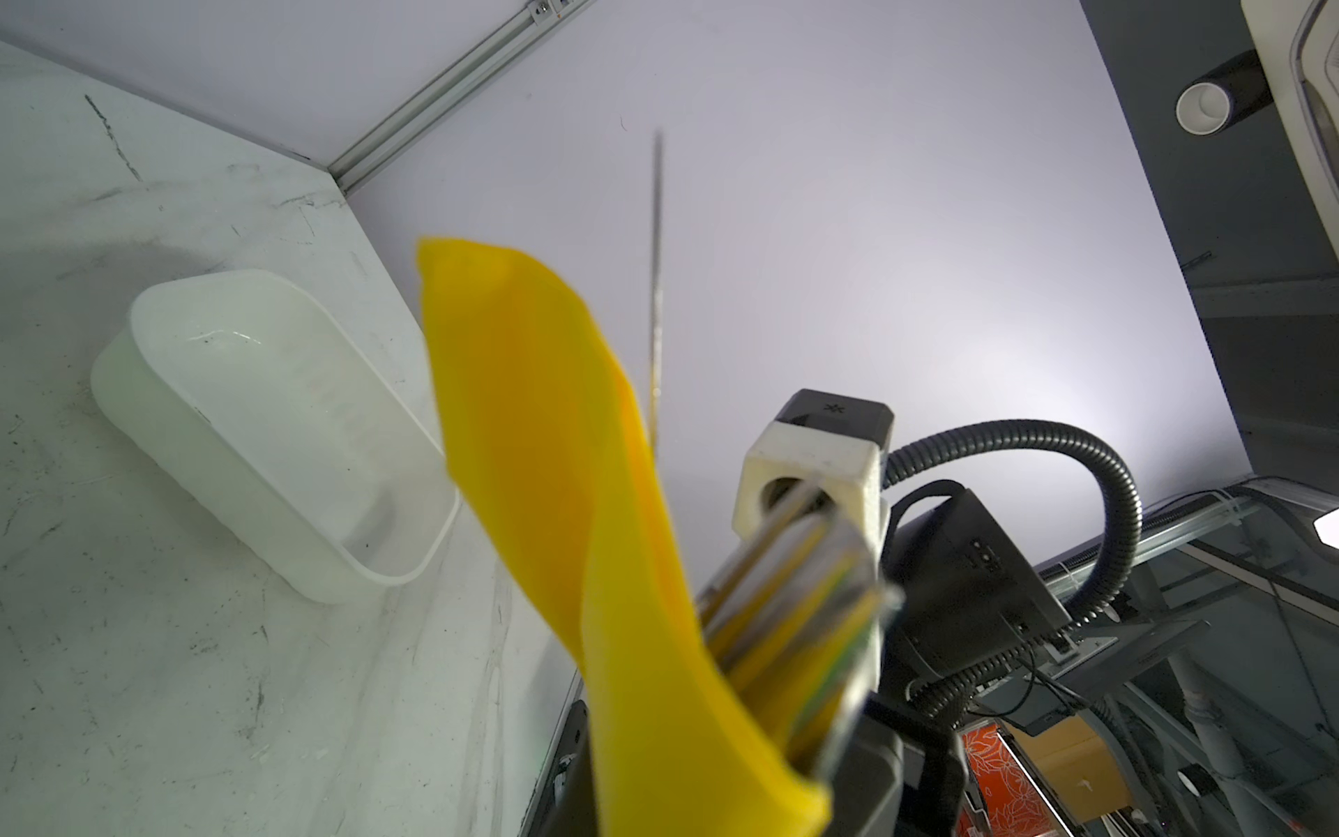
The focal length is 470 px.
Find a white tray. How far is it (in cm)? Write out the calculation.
Position in the image: (234, 381)
Edge pixels: (210, 510), (357, 349)
Apparent size = √((357 − 210)² + (510 − 349)²) = 218 px
Real size ≈ 16.3 cm
Depth = focal length × real size / apparent size = 470 × 16.3 / 218 = 35.1 cm
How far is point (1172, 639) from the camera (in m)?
0.563
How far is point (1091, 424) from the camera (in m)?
0.673
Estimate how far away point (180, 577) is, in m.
0.289
